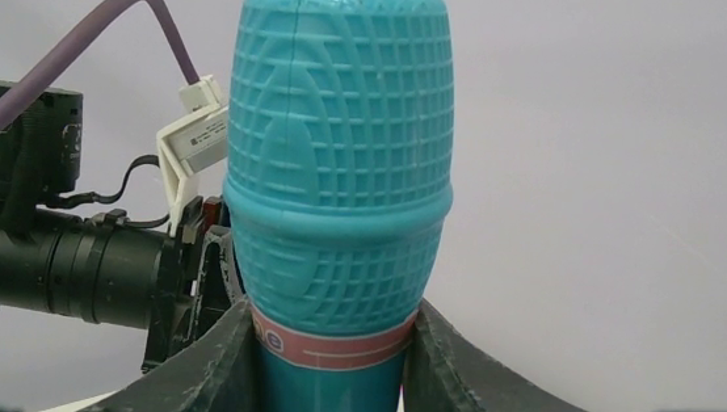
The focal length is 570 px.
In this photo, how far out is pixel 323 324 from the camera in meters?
0.104

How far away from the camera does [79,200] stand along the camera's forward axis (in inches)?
11.72

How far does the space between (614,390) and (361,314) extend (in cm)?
59.0

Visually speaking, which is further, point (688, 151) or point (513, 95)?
point (513, 95)

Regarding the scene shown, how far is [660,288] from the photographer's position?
553mm

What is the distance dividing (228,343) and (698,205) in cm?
53.1

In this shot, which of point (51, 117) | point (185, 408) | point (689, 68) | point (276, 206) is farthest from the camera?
point (689, 68)

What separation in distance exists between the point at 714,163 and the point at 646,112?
7.8cm

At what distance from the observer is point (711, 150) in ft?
1.666

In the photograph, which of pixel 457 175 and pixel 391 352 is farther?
pixel 457 175

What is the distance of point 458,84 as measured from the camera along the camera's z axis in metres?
0.742

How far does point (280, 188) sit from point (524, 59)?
2.022 feet

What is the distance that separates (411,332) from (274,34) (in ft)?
0.217

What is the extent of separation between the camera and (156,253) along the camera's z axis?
284mm

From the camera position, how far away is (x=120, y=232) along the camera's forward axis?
11.42 inches

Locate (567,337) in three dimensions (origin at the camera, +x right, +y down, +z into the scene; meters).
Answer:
(0.231, 0.150, 0.643)

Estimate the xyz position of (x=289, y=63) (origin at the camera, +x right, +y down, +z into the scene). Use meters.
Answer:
(-0.011, -0.022, 0.087)

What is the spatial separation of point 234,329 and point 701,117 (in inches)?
20.65

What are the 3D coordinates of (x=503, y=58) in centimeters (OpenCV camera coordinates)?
(16.3, -17.2, 68.0)

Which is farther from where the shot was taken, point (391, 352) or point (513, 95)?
point (513, 95)

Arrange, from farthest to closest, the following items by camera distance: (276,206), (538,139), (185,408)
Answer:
(538,139)
(276,206)
(185,408)

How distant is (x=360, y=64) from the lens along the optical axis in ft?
0.286

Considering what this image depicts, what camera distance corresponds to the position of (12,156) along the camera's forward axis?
27.3cm
